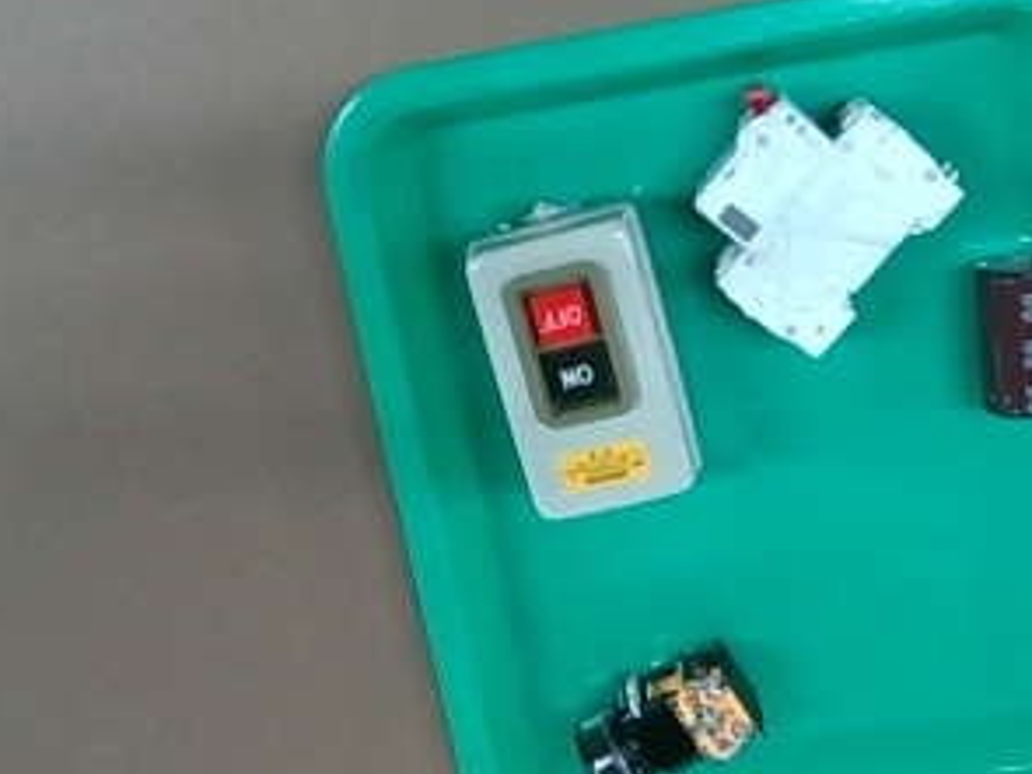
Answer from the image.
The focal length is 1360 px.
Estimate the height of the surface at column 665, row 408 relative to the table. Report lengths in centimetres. The surface at column 665, row 408 is 4.8 centimeters above the table.
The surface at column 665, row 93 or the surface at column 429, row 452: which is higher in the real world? Of the surface at column 665, row 93 and the surface at column 429, row 452, the surface at column 429, row 452 is higher.
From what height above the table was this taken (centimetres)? The camera is 47.5 centimeters above the table.
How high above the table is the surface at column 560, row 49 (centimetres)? The surface at column 560, row 49 is 2.0 centimeters above the table.
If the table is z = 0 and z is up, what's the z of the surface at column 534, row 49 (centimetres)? Measured up from the table, the surface at column 534, row 49 is at 2.0 centimeters.
